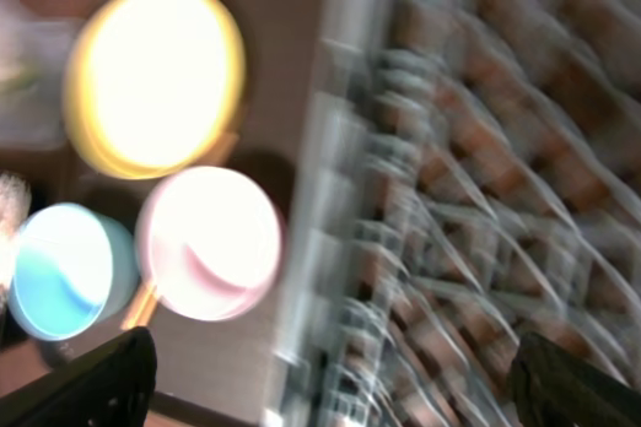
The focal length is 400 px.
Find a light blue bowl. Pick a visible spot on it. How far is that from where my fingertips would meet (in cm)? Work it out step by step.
Where the fingertips would meet: pixel (329, 365), depth ~ 9.5 cm
Light blue bowl: pixel (76, 265), depth ~ 39.9 cm
Forward = object depth - fingertip depth = 39.9 - 9.5 = 30.4 cm
Right of the fingertips ~ -25.6 cm
Down from the fingertips ~ 1.2 cm
Total distance = sqrt(forward**2 + right**2 + down**2) = sqrt(30.4**2 + (-25.6)**2 + 1.2**2) = 39.8 cm
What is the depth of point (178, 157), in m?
0.374
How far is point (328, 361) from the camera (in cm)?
30.9
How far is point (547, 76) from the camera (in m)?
0.284
